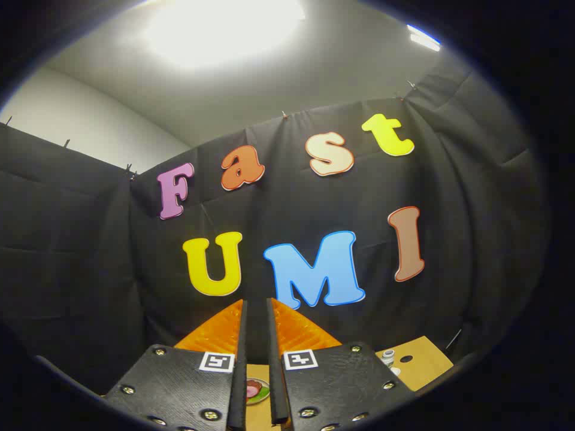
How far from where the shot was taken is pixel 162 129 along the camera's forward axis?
2074 mm

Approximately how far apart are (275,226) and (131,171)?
3.753 ft

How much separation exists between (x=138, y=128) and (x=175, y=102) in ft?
1.910

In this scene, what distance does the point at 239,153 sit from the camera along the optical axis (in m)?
0.879

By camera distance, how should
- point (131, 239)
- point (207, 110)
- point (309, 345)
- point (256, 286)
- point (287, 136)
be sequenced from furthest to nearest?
1. point (207, 110)
2. point (131, 239)
3. point (287, 136)
4. point (256, 286)
5. point (309, 345)

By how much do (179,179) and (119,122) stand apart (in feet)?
5.213

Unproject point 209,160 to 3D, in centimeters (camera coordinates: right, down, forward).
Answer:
(-39.3, -33.1, 92.0)

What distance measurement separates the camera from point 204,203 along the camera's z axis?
86.9cm

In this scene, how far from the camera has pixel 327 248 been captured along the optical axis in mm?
682

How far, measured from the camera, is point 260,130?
879 mm

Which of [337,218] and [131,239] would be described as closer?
[337,218]

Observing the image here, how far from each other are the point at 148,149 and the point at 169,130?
0.606 metres

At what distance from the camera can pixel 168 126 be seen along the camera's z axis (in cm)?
206.7

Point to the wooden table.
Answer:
(423, 358)

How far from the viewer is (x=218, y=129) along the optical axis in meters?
2.456

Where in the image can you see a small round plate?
(257,391)

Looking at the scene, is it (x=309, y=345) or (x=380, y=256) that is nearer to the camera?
(x=309, y=345)

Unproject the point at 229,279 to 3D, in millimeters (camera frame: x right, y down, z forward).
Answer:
(-237, 308, 750)

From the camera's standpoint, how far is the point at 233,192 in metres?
0.839
